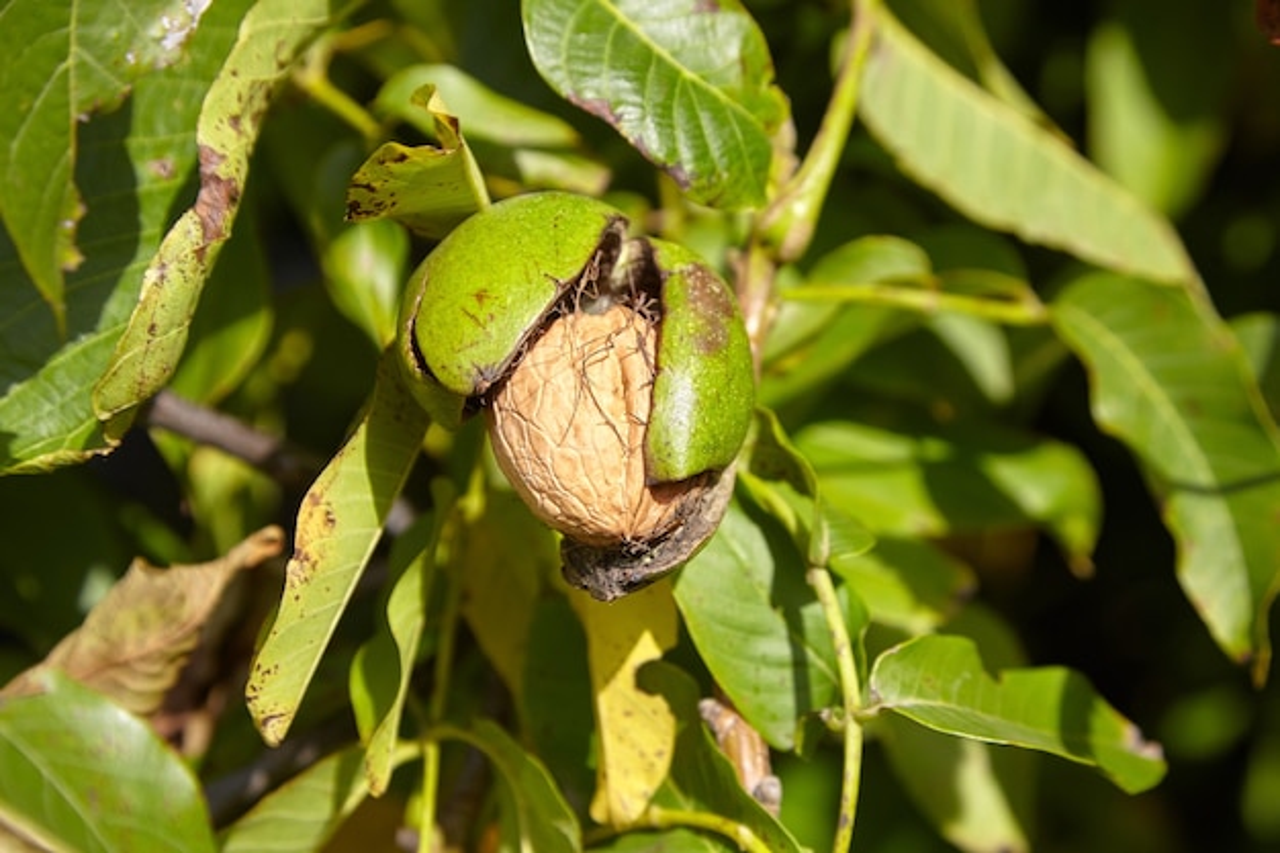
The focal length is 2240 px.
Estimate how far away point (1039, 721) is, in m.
0.330
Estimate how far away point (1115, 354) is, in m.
0.395
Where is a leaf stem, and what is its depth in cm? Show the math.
Pixel: (927, 301)
Edges: (788, 291), (1047, 313)
Size in the image = √((1047 - 788)² + (313 - 291)²) = 260 px
True size ≈ 4.5 cm
Distance = focal length × true size / size in the image = 2240 × 4.5 / 260 = 38.8 cm
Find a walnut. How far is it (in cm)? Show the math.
Pixel: (587, 432)
Edges: (563, 316), (612, 545)
Size in the image = √((612 - 563)² + (545 - 316)²) = 234 px
True size ≈ 3.0 cm
Distance = focal length × true size / size in the image = 2240 × 3.0 / 234 = 28.7 cm
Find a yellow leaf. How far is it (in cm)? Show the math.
Pixel: (626, 700)
Edges: (626, 825), (632, 594)
Size in the image = √((632 - 626)² + (825 - 594)²) = 231 px
True size ≈ 3.4 cm
Distance = focal length × true size / size in the image = 2240 × 3.4 / 231 = 33.0 cm
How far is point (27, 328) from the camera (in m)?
0.320
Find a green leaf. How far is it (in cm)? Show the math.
Pixel: (336, 547)
Edges: (262, 735), (393, 354)
Size in the image = √((393 - 262)² + (735 - 354)²) = 403 px
True size ≈ 5.4 cm
Distance = focal length × true size / size in the image = 2240 × 5.4 / 403 = 30.0 cm
